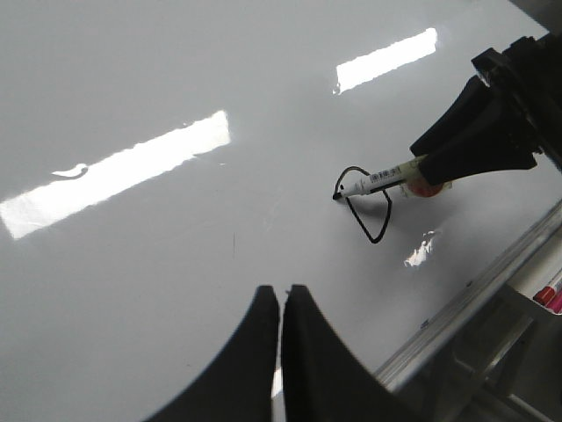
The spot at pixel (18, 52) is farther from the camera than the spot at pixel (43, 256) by 0.043 m.
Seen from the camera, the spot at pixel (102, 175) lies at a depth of 0.271 m.
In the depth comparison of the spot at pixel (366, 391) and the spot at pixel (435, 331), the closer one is the spot at pixel (366, 391).
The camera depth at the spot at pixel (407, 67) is 0.450 m.
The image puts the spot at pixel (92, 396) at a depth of 0.221 m.
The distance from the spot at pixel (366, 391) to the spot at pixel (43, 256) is 0.223 m.
